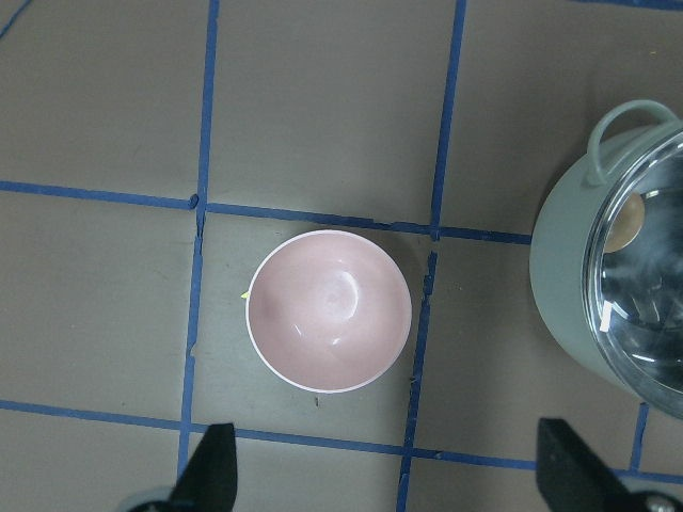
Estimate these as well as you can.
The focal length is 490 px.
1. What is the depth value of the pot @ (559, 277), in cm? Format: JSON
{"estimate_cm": 41.6}
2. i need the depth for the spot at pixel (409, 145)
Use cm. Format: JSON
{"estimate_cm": 49.1}
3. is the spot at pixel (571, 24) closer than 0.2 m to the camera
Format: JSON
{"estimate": false}
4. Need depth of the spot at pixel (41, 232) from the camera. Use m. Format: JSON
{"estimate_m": 0.510}
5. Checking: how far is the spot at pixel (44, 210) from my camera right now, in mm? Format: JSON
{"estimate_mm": 508}
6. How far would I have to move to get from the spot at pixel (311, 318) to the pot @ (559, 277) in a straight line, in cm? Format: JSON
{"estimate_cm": 23.7}
